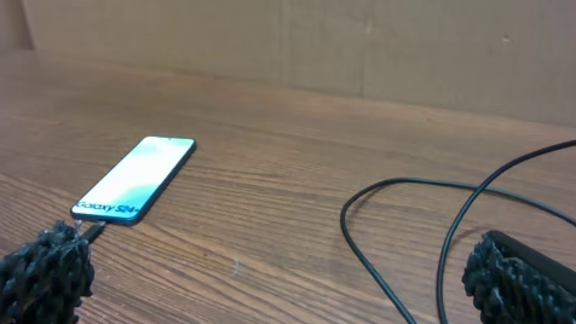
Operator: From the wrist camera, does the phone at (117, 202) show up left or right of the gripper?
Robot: left
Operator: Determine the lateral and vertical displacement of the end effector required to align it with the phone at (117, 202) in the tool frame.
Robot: left 17.6 cm / down 18.5 cm
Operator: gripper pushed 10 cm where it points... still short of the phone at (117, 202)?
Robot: yep
